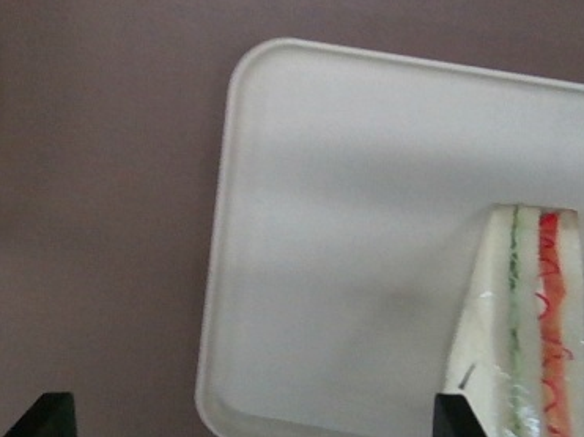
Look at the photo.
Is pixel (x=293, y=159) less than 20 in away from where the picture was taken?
Yes
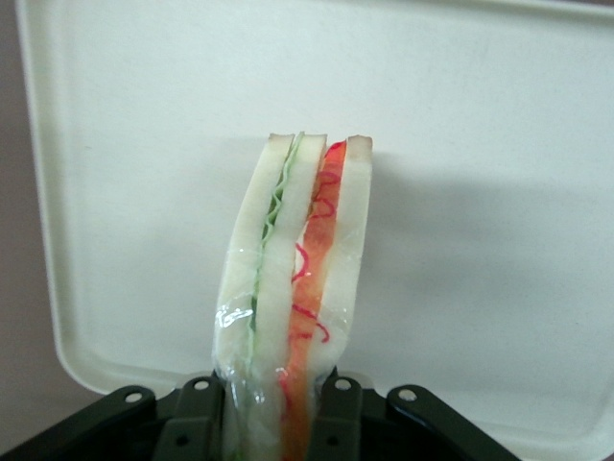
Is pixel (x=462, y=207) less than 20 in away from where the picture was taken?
Yes
